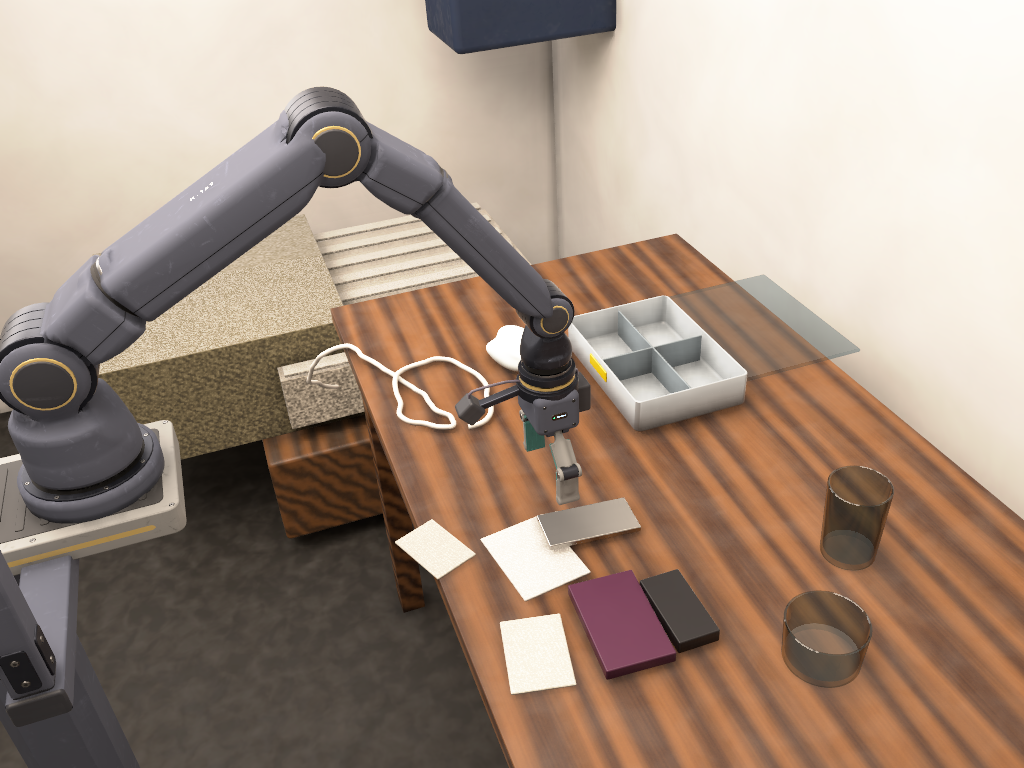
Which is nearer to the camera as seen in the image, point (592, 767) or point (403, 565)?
point (592, 767)

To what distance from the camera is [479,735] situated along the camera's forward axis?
70.82 inches

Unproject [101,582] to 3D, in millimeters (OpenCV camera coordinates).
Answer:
(-961, 465, 2196)

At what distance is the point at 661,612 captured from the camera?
1.045 metres

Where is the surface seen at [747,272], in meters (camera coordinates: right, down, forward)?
(0.507, -0.240, 2.020)

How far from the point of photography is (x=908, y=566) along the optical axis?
110.4 cm

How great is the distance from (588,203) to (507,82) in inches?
17.04

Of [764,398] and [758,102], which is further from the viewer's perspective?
[758,102]

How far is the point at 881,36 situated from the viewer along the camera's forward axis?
4.804 feet

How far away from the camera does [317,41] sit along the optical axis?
100.47 inches

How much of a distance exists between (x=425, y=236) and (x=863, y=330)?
1283mm

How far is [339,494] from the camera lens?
2181 mm

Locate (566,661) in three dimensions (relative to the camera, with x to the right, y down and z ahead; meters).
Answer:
(0.059, 0.300, 1.015)

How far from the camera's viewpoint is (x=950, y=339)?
1478mm

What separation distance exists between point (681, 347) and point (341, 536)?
114.8 cm

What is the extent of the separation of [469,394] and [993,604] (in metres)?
0.631

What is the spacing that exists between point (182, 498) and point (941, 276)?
1166 millimetres

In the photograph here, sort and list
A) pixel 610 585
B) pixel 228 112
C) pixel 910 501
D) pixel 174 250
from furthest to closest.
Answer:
pixel 228 112 → pixel 910 501 → pixel 610 585 → pixel 174 250

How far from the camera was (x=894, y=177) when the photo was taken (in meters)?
1.512

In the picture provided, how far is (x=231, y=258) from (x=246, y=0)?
1.911m

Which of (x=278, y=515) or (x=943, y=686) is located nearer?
(x=943, y=686)

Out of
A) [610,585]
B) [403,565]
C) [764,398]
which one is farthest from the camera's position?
[403,565]

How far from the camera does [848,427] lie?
132.6 cm
